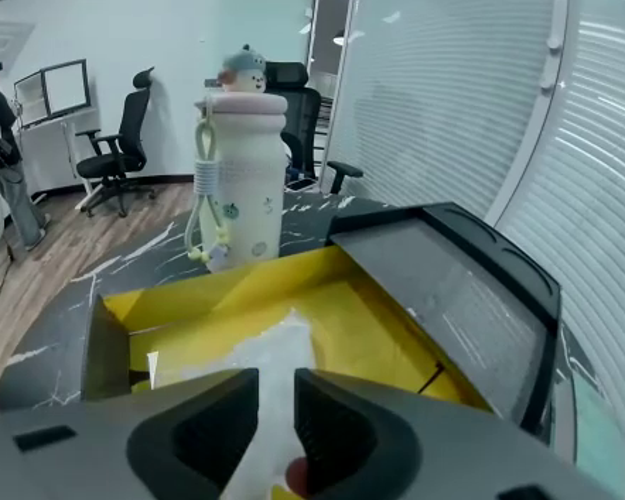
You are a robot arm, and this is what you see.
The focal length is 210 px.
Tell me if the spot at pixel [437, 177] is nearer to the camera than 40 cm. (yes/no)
no
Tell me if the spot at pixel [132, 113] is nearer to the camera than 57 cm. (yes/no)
no
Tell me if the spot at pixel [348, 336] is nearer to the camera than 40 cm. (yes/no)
yes
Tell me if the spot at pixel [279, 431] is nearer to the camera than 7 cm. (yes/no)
no
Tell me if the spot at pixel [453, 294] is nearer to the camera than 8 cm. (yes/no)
no
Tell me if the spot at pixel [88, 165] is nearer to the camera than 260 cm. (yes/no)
yes
